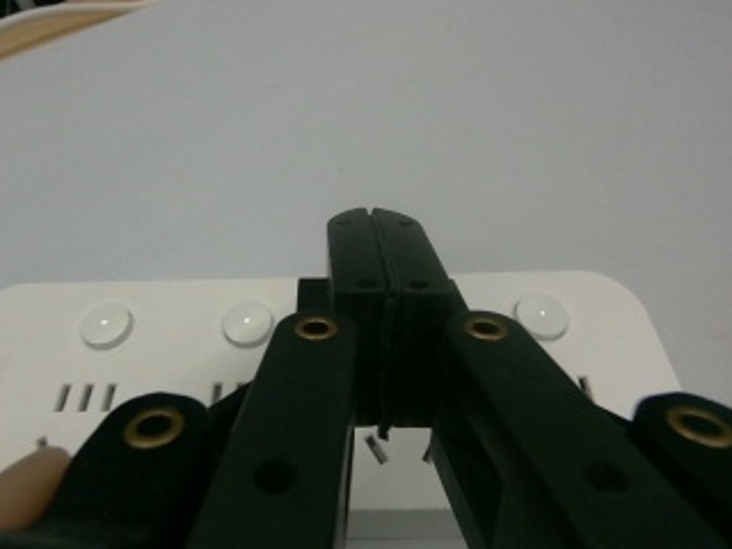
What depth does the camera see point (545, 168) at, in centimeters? 23.5 centimeters
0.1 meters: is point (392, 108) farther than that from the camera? yes
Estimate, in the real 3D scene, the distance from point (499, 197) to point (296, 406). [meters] 0.183 meters
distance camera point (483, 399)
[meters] 0.065 meters
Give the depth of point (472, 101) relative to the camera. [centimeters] 26.7 centimeters
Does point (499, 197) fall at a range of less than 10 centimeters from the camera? no
